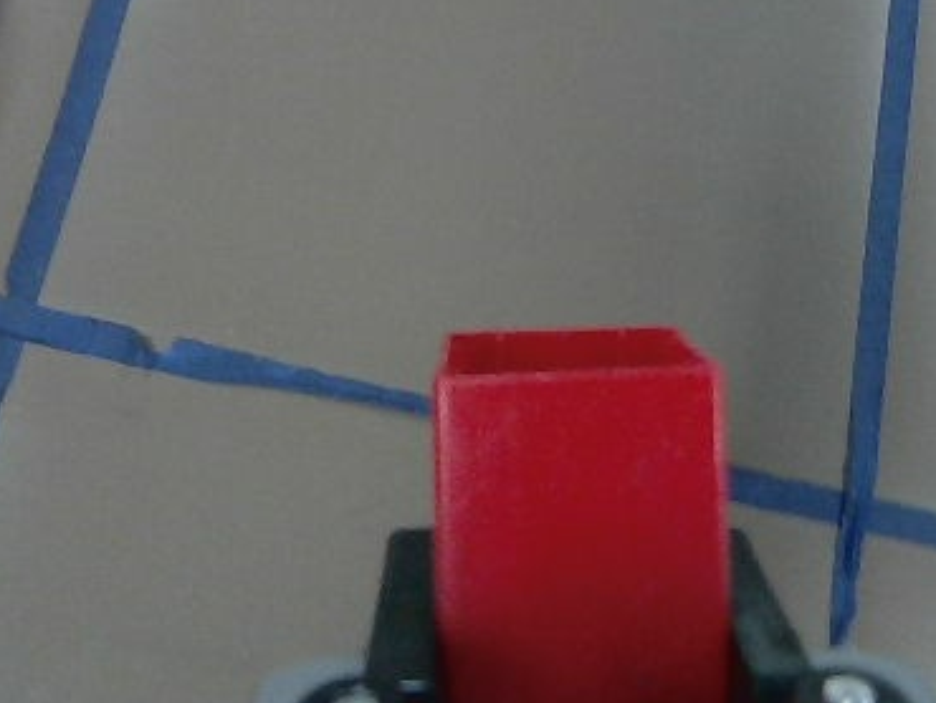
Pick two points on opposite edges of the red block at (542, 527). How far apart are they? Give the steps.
True size ≈ 3.1 cm
Edges: (436, 527), (724, 527)
Size in the image = 724 - 436 = 288 px
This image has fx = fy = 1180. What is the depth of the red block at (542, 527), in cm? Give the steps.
Distance = focal length · true size / size in the image = 1180 · 3.1 / 288 = 12.7 cm
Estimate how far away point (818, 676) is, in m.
0.12
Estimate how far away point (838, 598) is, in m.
0.33
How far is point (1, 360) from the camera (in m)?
0.30
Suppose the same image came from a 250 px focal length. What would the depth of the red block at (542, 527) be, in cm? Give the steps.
Distance = focal length · true size / size in the image = 250 · 3.1 / 288 = 2.7 cm
